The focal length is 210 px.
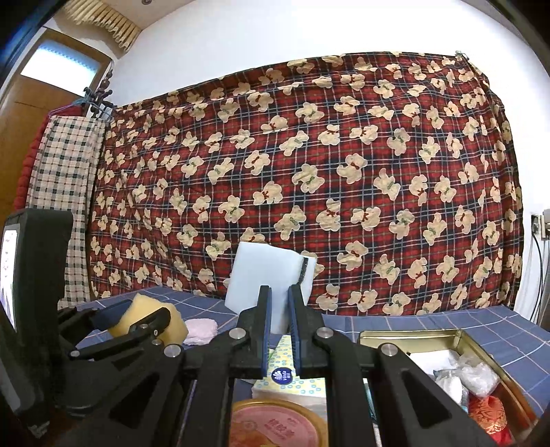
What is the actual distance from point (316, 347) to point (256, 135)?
22.66 inches

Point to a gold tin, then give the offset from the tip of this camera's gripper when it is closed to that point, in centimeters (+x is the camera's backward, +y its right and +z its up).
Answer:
(413,335), offset (-13.6, 22.0, -12.5)

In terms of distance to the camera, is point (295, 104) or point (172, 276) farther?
point (172, 276)

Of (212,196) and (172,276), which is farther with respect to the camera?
(172,276)

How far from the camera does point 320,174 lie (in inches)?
18.82

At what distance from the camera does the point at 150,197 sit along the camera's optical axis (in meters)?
0.613

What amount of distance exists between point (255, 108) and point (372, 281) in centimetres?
56.9

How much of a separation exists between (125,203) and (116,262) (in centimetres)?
25.0

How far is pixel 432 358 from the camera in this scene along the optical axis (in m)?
0.228

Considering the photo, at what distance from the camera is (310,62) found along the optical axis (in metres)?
0.464

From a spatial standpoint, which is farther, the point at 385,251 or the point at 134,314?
the point at 385,251

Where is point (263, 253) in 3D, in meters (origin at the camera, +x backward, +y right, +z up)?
(-0.140, -0.009, -0.011)

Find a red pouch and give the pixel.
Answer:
[488,413]

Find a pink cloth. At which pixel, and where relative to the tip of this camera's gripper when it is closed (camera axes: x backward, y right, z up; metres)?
(201, 330), offset (-0.192, -0.132, -0.125)

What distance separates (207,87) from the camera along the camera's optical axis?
55.6cm

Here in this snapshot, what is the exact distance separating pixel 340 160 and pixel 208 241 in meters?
0.402

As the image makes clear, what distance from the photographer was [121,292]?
0.700 m

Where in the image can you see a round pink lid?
(275,426)

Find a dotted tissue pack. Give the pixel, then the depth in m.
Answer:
(285, 375), 0.188 m

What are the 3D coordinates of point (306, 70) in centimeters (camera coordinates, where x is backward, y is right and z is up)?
(-48.6, 8.6, 50.1)

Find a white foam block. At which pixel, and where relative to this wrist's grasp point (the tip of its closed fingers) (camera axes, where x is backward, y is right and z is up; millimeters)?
(265, 275), offset (-4, -9, 12)

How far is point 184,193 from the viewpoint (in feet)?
1.883

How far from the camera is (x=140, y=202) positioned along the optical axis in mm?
619
